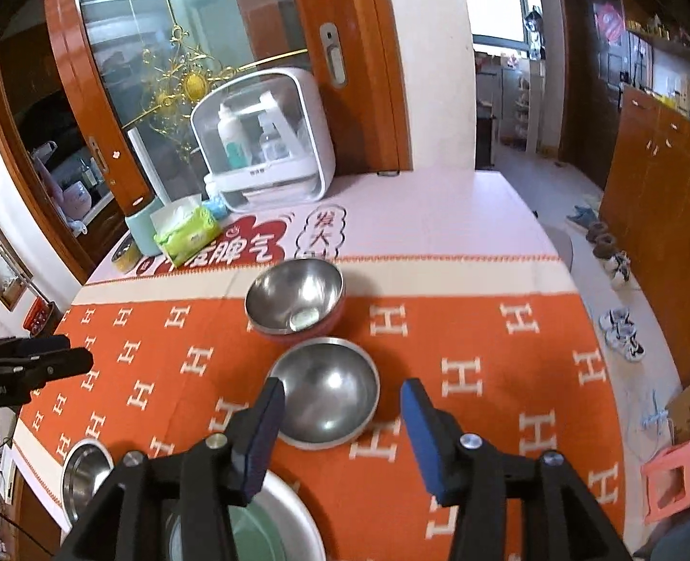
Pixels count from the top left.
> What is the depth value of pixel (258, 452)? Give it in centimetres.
Looks like 7.6 centimetres.
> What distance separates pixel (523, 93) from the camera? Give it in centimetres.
Maybe 204.0 centimetres.
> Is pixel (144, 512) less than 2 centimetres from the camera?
No
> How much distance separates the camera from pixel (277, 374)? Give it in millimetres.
That's 277 millimetres.
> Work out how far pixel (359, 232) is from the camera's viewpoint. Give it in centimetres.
Depth: 50.9 centimetres.
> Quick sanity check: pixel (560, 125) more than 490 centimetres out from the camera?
No
